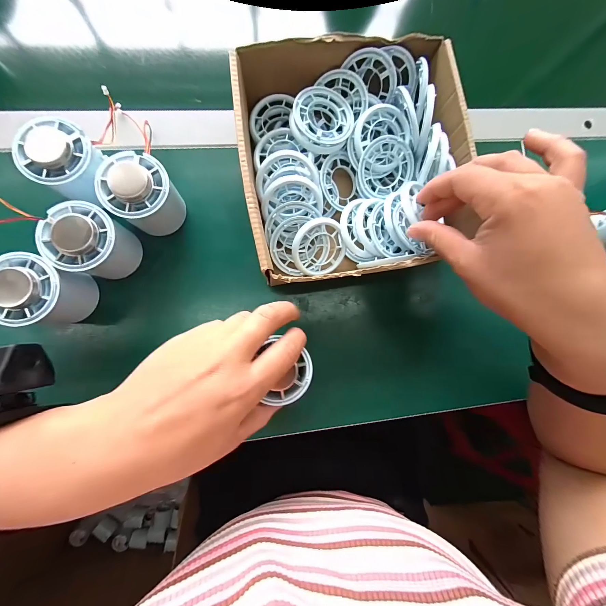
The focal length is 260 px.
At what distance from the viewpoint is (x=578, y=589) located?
0.174m

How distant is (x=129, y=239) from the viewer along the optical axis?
0.245 meters

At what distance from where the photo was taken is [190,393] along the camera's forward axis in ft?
0.505

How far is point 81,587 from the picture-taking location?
778 millimetres

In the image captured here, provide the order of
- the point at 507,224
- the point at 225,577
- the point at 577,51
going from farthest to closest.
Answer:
the point at 577,51, the point at 225,577, the point at 507,224

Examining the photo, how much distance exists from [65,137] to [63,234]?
0.263 feet

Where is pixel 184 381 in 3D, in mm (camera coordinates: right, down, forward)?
(-70, 47, 156)

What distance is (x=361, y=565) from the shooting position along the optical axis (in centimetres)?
18.4

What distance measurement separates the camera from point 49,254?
7.91 inches

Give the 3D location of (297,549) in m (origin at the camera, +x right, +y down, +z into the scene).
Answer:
(-0.004, 0.180, 0.192)

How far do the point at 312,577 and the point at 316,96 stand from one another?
0.382 m

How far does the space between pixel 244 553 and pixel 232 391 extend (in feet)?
0.420

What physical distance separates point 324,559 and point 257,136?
357 millimetres

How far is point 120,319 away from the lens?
0.264 m

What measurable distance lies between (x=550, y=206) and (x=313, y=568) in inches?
10.54

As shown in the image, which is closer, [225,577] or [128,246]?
[225,577]

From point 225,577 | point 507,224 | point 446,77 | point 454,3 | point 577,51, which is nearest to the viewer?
point 507,224

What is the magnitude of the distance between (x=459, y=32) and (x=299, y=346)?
3.180 feet

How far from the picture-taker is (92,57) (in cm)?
26.9

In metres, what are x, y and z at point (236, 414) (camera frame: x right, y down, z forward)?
(-0.041, 0.069, 0.162)

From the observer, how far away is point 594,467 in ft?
0.741

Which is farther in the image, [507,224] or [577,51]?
[577,51]
